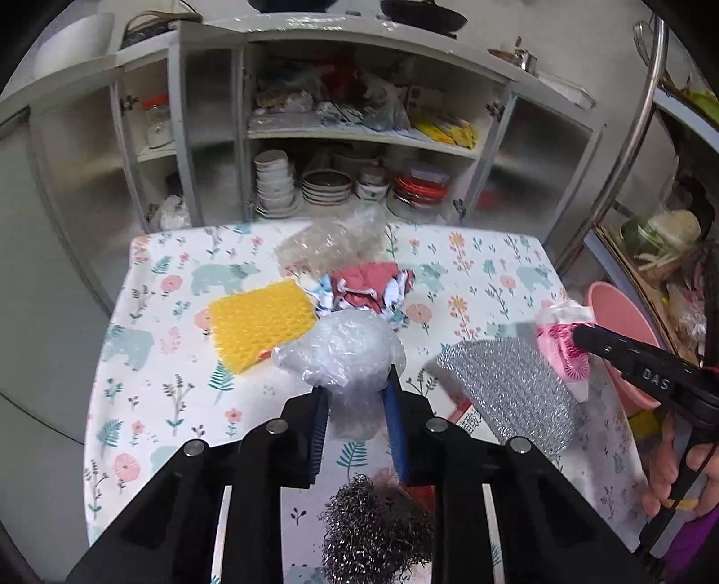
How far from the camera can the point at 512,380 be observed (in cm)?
17.2

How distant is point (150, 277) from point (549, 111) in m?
0.882

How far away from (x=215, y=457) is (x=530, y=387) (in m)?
0.198

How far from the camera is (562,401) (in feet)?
0.531

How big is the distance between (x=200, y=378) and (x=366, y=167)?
1.083 metres

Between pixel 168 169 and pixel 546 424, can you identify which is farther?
pixel 168 169

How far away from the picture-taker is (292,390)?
17.9 cm

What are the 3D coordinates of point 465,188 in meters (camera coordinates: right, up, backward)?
(0.397, 0.431, -0.901)

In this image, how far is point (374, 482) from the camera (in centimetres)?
14.7

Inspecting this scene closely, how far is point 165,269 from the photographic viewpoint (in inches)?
8.77

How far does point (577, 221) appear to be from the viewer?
18.02 inches

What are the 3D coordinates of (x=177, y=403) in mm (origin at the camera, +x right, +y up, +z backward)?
(-125, -69, -154)

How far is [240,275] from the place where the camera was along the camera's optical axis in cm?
23.4

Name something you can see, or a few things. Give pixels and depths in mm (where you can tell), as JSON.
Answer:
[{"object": "yellow sponge cloth", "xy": [260, 324], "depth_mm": 189}, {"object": "metal rack", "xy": [642, 134]}, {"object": "clear plastic bag", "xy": [332, 243]}, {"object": "steel wool ball", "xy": [373, 535], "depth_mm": 98}, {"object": "floral tablecloth", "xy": [170, 360], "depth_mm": 173}]

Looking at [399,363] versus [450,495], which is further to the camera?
[399,363]

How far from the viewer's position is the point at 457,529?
4.0cm

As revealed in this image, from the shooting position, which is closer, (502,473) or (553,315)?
(502,473)

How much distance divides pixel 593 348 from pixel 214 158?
0.652 metres
